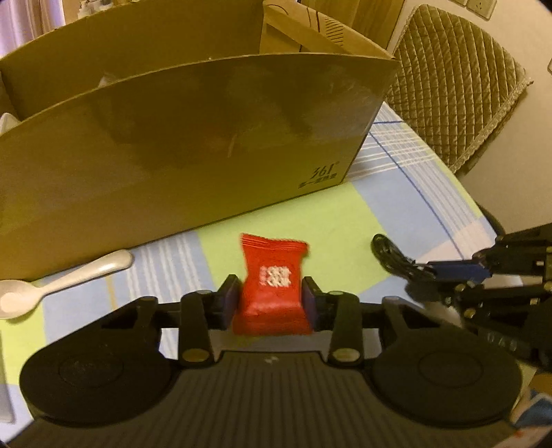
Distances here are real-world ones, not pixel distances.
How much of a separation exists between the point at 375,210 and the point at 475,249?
13.4cm

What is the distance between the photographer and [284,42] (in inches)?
8.91

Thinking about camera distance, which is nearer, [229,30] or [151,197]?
[151,197]

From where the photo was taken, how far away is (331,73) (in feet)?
0.376

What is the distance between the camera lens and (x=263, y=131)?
13.3 centimetres

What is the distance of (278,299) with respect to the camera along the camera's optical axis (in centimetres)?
13.7

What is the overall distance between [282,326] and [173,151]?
0.357 feet

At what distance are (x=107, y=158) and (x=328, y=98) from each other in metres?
0.118

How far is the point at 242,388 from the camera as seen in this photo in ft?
0.160

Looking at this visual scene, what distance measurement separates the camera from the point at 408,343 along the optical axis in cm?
5.9

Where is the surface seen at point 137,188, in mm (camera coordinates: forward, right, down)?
(125, -72, -17)

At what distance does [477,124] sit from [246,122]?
68.7cm

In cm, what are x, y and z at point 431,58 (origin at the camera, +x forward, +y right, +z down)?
(53.5, 46.7, -47.0)

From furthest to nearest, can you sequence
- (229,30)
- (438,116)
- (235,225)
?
(438,116)
(229,30)
(235,225)

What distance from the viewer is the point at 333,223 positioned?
0.684ft

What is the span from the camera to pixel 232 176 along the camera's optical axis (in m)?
0.155

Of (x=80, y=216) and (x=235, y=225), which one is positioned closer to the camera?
(x=80, y=216)

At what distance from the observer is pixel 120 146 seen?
0.098 meters

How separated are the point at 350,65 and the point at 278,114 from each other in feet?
0.155

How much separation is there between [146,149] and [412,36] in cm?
84.5

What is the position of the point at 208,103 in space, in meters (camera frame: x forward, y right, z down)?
(0.103, -0.028, -0.051)

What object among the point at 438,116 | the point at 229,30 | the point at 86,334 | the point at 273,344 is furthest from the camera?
the point at 438,116

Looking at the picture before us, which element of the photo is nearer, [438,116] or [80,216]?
[80,216]
